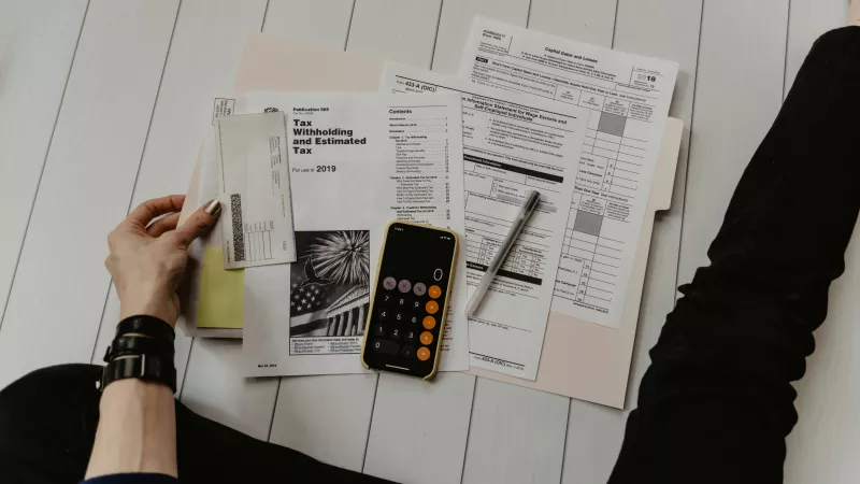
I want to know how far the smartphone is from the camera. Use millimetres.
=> 802 millimetres
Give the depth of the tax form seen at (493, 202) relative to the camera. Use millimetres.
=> 824 millimetres
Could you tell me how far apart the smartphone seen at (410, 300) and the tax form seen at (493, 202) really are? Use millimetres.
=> 125 millimetres
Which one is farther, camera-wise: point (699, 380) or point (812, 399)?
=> Point (812, 399)
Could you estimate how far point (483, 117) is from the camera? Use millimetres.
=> 835 millimetres
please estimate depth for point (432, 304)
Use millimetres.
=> 801 millimetres
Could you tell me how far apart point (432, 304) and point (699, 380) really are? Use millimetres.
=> 249 millimetres
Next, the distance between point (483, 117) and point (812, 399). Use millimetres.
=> 408 millimetres
